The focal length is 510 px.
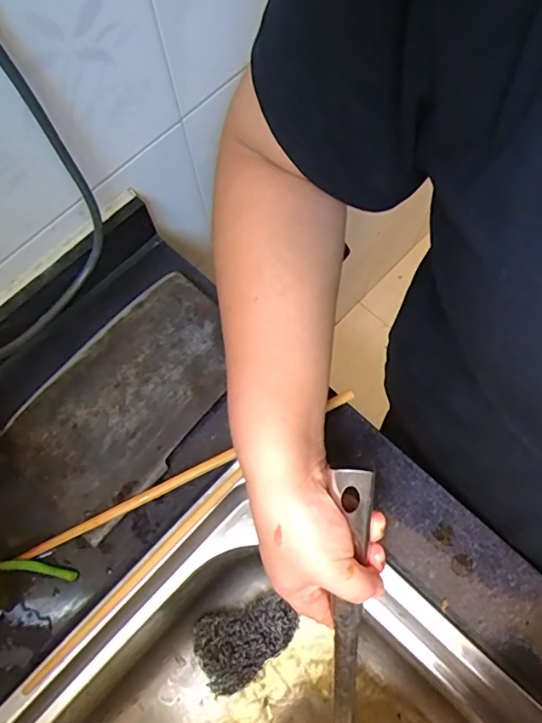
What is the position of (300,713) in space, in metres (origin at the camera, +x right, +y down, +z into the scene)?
(0.029, 0.337, 0.479)

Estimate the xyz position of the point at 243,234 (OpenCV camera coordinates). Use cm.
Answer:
(-1.6, -7.4, 30.1)

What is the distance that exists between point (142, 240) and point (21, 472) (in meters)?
0.21

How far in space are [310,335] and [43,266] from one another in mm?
226

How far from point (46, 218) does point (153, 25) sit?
0.15 meters

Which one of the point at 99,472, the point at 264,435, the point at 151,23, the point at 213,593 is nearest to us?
the point at 264,435

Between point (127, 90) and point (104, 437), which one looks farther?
point (104, 437)

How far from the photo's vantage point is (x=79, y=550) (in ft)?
1.20

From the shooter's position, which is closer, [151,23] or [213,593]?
[151,23]

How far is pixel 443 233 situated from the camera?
0.724 feet

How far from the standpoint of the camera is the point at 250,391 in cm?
29.1

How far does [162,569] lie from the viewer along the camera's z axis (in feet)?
1.17

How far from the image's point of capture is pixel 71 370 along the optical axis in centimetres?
40.6

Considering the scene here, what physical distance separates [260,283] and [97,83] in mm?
171

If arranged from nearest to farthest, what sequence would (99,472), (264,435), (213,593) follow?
1. (264,435)
2. (99,472)
3. (213,593)

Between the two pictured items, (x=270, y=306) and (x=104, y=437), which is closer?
(x=270, y=306)

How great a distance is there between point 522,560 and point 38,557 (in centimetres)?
34.3

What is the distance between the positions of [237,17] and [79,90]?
14.5 centimetres

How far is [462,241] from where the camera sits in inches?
8.16

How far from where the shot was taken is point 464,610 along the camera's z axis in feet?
1.12

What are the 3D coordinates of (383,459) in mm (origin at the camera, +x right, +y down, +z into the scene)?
(84, 73, 379)

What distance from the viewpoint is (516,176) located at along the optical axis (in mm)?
172

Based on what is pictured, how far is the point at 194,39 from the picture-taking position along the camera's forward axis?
37.2 cm
